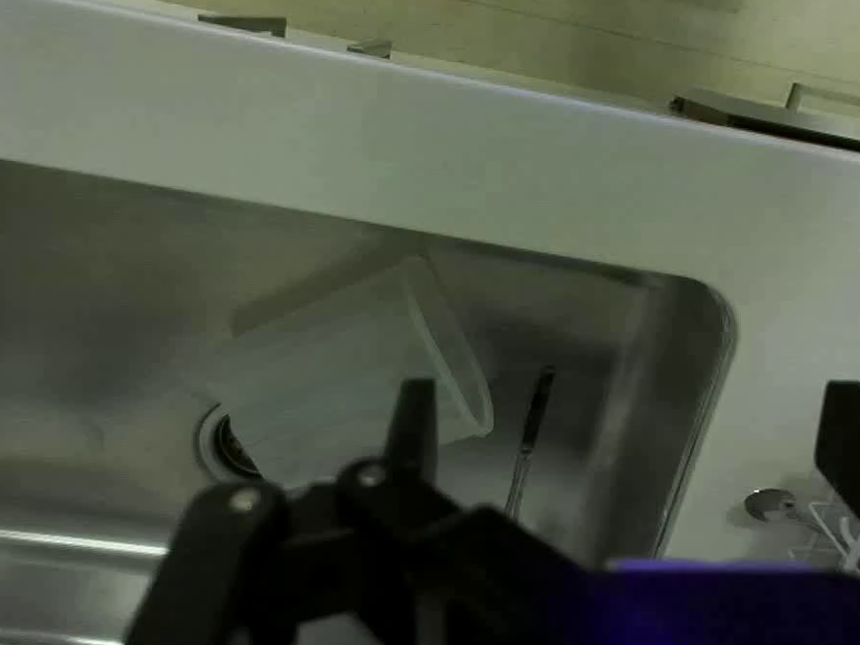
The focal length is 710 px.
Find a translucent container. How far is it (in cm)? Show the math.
Location: (306, 375)
Endpoints: (237, 435), (464, 337)
Span in pixels = sqrt((464 - 237)^2 + (435 - 337)^2) = 247 px
Actual span ≈ 22.5 cm
Distance = focal length * actual span / span in pixels = 710 * 22.5 / 247 = 64.7 cm
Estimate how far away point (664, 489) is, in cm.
62.0
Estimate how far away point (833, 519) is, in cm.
59.2
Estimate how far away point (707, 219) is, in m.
0.489
